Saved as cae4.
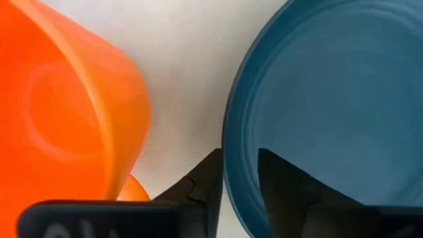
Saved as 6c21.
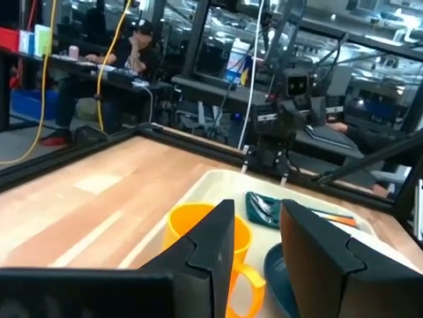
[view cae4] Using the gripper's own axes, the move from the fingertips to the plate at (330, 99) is 6 cm to the right, 2 cm up and 3 cm forward.
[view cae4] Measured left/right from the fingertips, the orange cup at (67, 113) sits 10 cm to the left.
